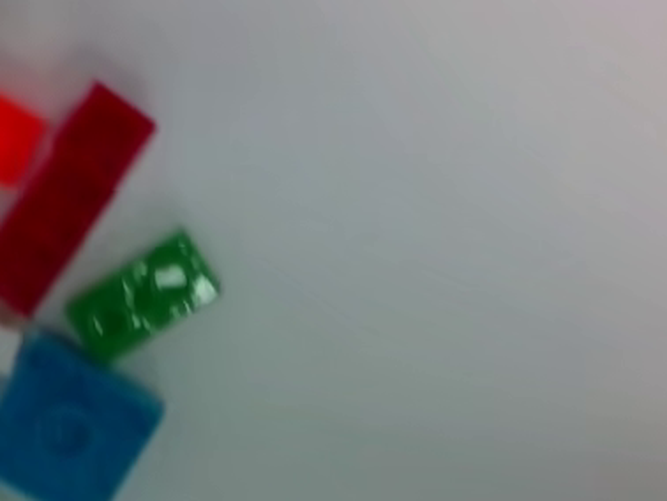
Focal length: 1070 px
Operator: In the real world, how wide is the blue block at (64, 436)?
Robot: 0.032 m
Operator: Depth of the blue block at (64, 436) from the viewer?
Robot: 0.230 m
